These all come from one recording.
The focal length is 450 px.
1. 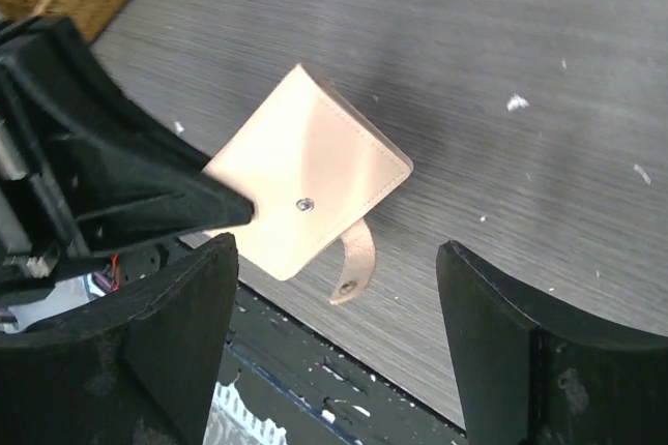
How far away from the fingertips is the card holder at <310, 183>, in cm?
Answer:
7.8 cm.
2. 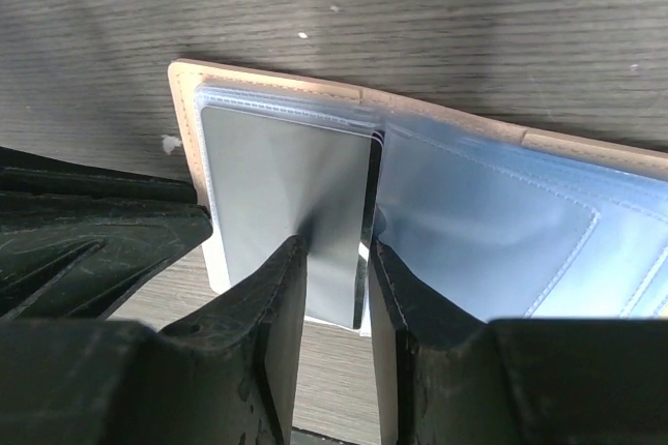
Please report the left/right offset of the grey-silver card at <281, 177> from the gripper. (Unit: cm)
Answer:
1.7 cm left, roughly.
